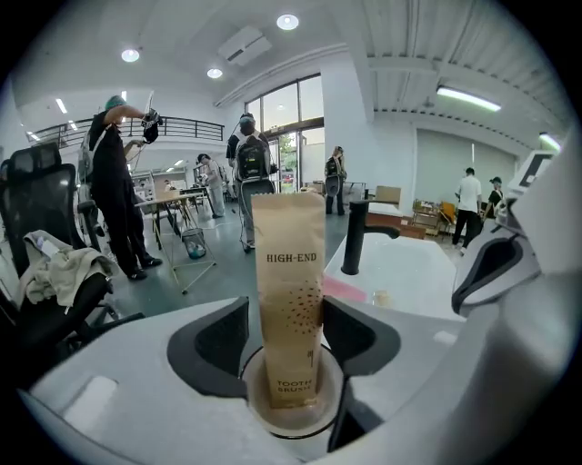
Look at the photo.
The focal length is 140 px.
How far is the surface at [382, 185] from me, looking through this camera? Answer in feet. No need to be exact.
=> 10
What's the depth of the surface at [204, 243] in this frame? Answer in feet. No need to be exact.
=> 4
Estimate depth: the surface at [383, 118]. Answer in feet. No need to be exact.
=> 8
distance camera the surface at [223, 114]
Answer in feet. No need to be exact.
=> 16
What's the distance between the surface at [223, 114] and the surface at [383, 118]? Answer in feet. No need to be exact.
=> 21
